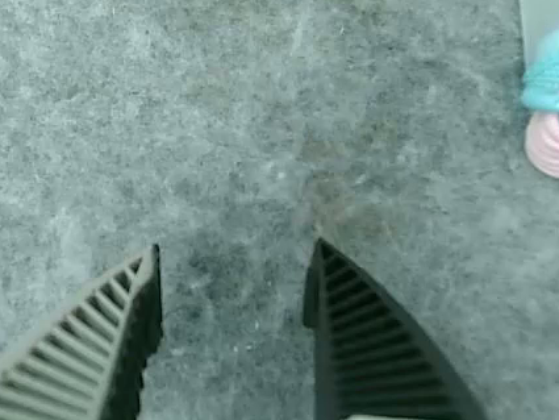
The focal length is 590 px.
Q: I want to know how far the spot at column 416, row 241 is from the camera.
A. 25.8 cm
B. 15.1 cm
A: B.
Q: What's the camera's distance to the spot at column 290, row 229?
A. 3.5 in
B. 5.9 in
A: B.
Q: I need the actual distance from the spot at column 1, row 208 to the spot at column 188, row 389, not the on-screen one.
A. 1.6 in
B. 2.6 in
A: B.
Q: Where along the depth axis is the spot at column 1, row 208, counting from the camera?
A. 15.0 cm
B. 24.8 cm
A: A.
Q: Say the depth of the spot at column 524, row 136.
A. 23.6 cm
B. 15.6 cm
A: B.
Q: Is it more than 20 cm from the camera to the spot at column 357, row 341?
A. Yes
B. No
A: B.
